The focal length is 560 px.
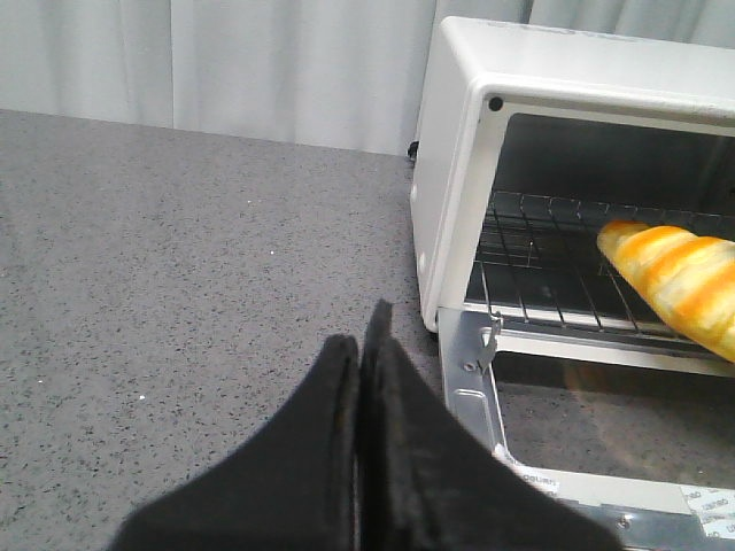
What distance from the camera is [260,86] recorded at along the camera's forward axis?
2.304 ft

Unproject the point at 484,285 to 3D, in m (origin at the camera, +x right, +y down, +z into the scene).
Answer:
(0.086, 0.026, 0.421)

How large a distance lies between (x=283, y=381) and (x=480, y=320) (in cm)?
14.0

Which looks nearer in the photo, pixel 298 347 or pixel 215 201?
pixel 298 347

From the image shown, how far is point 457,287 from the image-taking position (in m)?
0.385

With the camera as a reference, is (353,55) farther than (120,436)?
Yes

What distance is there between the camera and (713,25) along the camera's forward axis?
24.55 inches

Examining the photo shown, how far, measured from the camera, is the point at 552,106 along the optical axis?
31.3 cm

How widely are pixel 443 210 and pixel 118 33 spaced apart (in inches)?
20.37

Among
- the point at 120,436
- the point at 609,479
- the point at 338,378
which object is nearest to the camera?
the point at 338,378

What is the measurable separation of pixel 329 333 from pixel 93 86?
50.0 cm

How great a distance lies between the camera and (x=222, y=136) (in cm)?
73.3

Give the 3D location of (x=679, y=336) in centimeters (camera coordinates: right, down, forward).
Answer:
(21.6, 6.0, 39.4)

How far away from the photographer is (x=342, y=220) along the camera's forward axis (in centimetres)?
57.4

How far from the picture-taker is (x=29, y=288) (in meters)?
0.430

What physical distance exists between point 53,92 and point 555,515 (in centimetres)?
80.6

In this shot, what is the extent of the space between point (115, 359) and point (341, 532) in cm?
36.0

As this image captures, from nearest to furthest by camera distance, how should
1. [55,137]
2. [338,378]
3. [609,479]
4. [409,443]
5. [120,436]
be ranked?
[409,443] → [338,378] → [609,479] → [120,436] → [55,137]

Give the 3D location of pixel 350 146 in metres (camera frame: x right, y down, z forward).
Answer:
(-0.023, -0.136, 0.740)

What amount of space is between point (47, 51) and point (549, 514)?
794mm

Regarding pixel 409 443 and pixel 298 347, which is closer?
pixel 409 443

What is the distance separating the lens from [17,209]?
525 millimetres

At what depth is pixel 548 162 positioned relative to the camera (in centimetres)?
52.3
